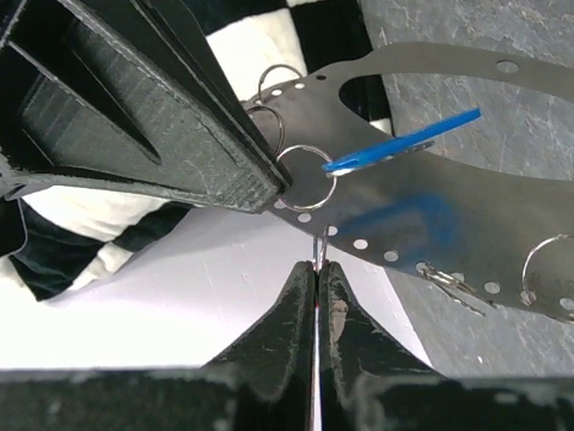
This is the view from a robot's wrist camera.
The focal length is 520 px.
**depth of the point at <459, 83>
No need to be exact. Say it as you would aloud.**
Three hundred ninety-one millimetres

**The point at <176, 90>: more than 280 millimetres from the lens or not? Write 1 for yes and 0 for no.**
0

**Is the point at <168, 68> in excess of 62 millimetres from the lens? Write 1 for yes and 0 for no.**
1

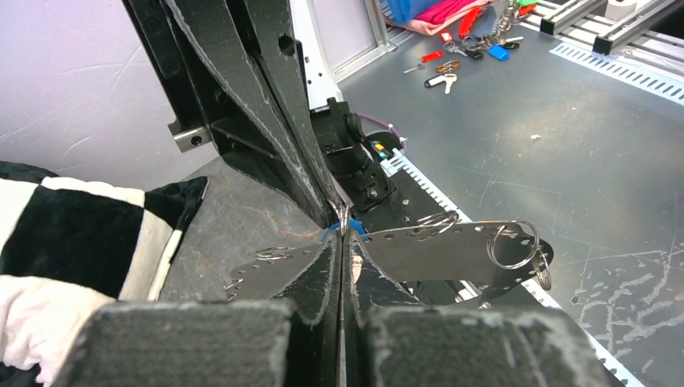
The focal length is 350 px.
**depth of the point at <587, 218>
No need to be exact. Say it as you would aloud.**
Four hundred thirty-four millimetres

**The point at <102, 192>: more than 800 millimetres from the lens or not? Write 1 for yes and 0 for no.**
0

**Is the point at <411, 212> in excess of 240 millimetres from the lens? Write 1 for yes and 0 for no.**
1

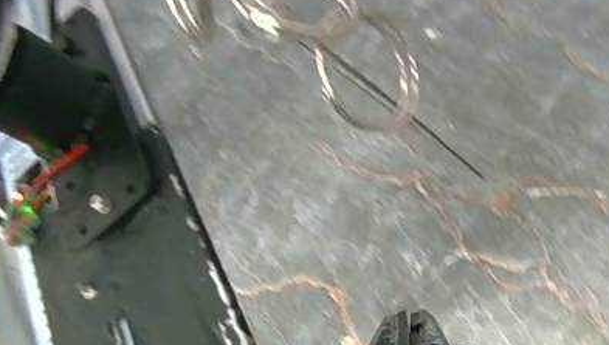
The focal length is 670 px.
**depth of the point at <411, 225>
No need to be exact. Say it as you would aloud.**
Three hundred five millimetres

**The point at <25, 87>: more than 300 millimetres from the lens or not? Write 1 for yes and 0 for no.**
1

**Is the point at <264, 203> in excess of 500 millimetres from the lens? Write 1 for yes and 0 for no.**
0

